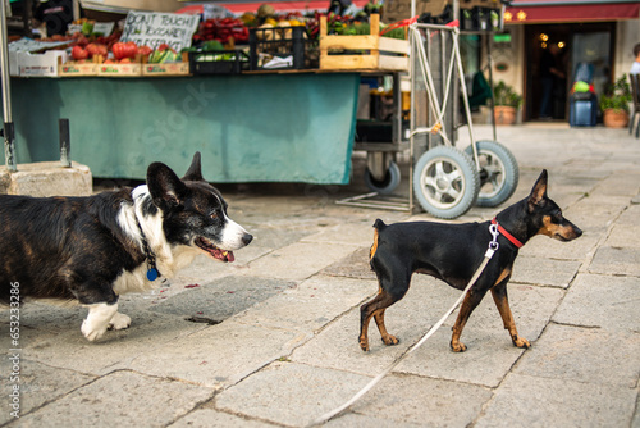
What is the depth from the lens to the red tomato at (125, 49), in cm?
759.0
